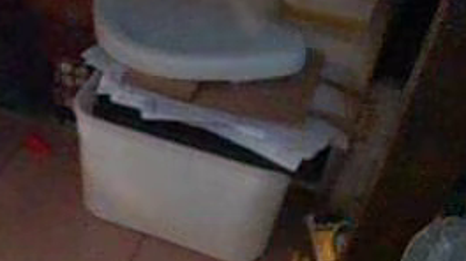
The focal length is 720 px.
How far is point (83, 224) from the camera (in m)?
1.055
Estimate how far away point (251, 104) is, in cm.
88.4
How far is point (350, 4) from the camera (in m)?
0.967
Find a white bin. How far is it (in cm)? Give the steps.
Location: (209, 203)
Opposite edges: (80, 138), (269, 234)
Size in pixels = √((269 - 80)² + (234 - 138)²) = 212 px
Real size ≈ 28.4 cm
Distance from the camera = focal length × real size / size in pixels = 720 × 28.4 / 212 = 96.5 cm
